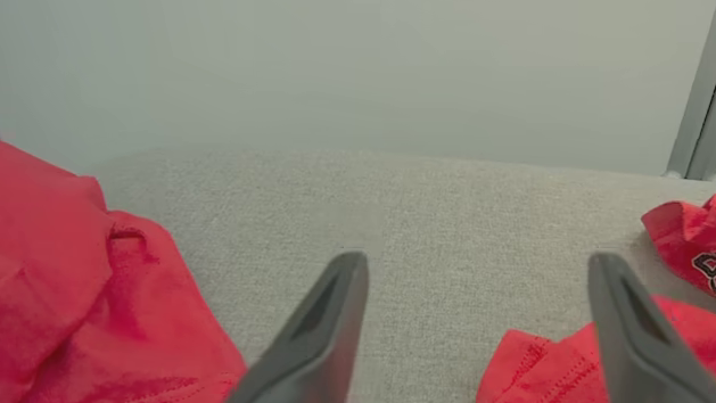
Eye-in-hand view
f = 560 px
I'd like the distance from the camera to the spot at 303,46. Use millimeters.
751
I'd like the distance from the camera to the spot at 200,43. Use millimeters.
774
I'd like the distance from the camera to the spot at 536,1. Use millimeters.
666
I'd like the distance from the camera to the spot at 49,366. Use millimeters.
244
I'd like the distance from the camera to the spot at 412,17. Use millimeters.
706
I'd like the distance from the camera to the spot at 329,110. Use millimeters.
787
